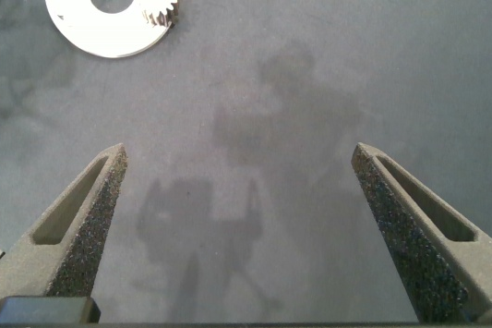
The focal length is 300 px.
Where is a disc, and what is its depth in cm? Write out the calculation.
Location: (111, 32)
Edge pixels: (57, 29), (169, 29)
Span in pixels = 169 - 57 = 112 px
True span: about 11.5 cm
Distance = focal length * true span / span in pixels = 300 * 11.5 / 112 = 30.8 cm
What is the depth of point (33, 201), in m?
0.311
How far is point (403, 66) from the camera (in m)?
0.338
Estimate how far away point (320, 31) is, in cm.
33.4
